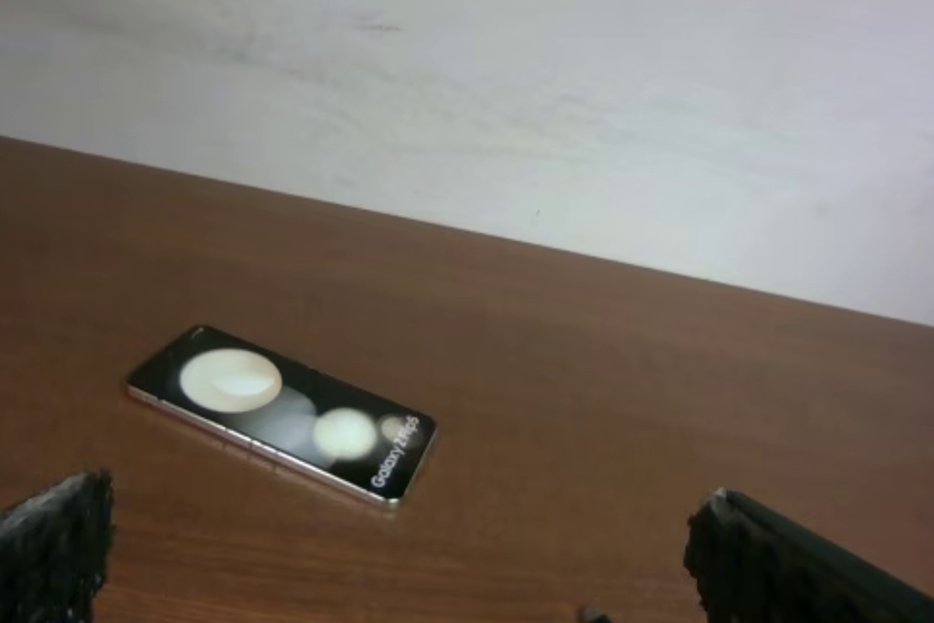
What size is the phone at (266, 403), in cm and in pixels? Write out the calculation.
Actual span ≈ 16.6 cm
Edges: (154, 357), (420, 467)
Span in the image = √((420 − 154)² + (467 − 357)²) = 288 px
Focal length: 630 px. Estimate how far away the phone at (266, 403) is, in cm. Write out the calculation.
Depth = focal length × actual span ÷ span in the image = 630 × 16.6 ÷ 288 = 36.3 cm
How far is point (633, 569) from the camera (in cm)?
30.9
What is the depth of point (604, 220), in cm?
62.5
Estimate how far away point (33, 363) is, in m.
0.345
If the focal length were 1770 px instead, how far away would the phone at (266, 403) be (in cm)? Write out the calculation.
Depth = focal length × actual span ÷ span in the image = 1770 × 16.6 ÷ 288 = 102.0 cm
